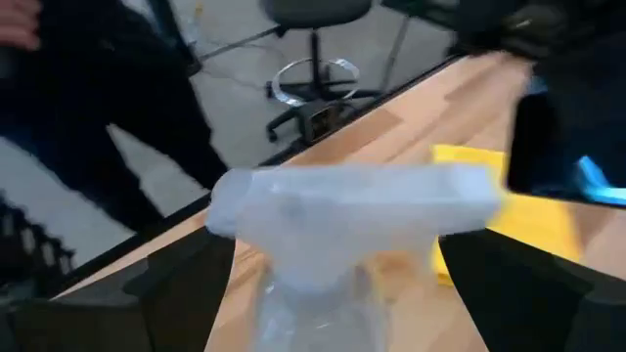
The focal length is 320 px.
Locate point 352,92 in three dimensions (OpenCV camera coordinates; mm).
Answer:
(241, -487, 1815)

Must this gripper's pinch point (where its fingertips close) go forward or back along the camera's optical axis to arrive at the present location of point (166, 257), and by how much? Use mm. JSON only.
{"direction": "back", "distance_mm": 38}

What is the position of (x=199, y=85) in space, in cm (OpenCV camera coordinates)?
(-78.1, -64.7, 222.2)

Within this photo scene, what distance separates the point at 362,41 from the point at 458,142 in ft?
7.11

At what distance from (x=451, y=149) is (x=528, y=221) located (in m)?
0.13

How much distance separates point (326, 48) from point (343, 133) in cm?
206.7

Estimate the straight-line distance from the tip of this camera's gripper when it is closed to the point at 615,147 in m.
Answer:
0.17

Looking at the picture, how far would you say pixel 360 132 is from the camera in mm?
482

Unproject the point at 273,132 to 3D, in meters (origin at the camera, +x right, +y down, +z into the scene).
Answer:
(-0.205, -0.250, 1.763)

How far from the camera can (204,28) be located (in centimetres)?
282.6

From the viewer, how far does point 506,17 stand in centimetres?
15.1

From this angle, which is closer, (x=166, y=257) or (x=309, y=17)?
(x=166, y=257)

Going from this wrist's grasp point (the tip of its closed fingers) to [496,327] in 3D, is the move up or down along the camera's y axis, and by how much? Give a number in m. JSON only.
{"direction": "down", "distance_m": 0.019}

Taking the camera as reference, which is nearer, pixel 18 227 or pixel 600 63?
pixel 600 63

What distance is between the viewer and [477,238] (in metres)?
0.09

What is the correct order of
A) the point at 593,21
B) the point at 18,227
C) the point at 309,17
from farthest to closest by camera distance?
1. the point at 309,17
2. the point at 18,227
3. the point at 593,21

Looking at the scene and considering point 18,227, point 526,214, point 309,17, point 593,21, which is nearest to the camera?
point 593,21

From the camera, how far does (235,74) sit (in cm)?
229.1

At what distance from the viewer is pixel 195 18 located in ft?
9.51

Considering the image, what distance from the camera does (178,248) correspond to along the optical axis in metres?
0.08

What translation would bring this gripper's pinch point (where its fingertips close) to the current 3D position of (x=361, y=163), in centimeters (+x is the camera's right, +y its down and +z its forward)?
(6.0, -3.8, 32.9)

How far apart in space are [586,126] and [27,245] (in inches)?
24.00

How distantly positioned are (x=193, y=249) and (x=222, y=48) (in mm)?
2791

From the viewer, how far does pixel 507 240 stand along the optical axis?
85mm

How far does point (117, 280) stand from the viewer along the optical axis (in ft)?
0.20

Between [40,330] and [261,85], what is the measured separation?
7.361ft
